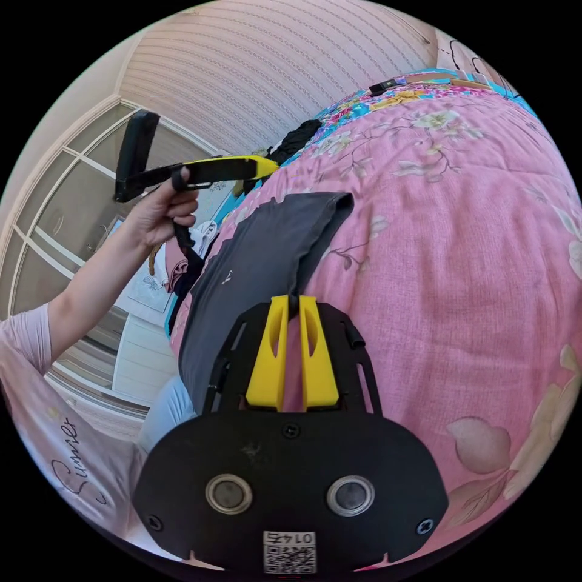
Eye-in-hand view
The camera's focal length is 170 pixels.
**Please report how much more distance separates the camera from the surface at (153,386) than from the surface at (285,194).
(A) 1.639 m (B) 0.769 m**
B

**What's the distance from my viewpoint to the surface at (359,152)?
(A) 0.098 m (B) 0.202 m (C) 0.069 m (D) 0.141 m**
B

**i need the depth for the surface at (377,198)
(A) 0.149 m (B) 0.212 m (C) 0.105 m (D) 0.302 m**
A

